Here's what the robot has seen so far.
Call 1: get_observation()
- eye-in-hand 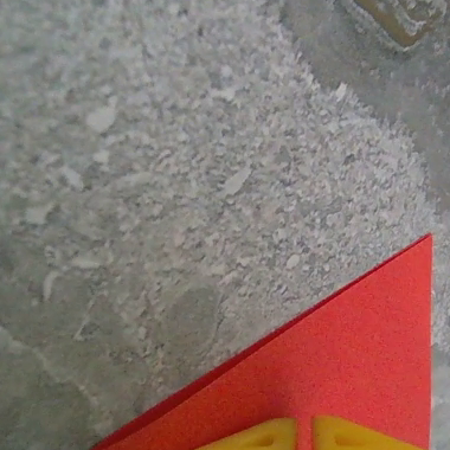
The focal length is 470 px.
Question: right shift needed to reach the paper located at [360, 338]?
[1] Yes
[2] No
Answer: [1]

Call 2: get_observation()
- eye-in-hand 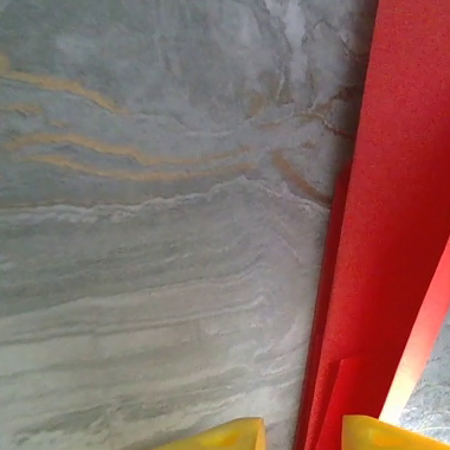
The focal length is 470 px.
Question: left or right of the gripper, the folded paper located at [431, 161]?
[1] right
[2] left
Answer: [1]

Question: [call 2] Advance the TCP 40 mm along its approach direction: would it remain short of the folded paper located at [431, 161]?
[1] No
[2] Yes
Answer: [2]

